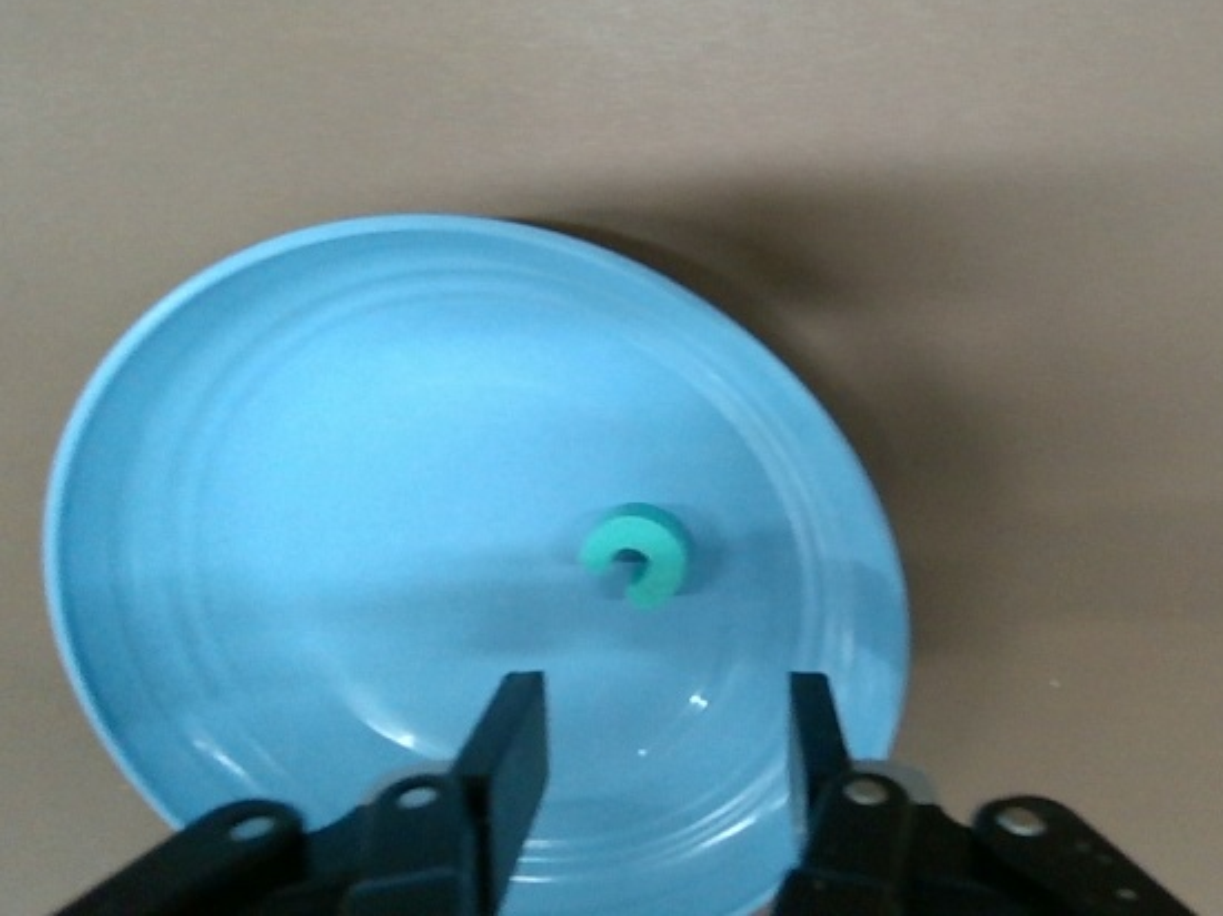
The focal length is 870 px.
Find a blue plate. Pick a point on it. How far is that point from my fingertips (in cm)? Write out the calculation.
Where the fingertips would meet: at (664, 717), depth: about 16.4 cm
Blue plate: at (270, 519), depth: about 21.0 cm
Ahead = object depth - fingertip depth = 21.0 - 16.4 = 4.6 cm
Right of the fingertips: about -10.0 cm
Down from the fingertips: about -3.1 cm
Straight-line distance = sqrt(ahead^2 + right^2 + down^2) = sqrt(4.6^2 + (-10.0)^2 + (-3.1)^2) = 11.4 cm
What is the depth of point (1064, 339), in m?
0.19
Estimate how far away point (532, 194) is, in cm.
18.9
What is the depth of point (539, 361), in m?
0.19
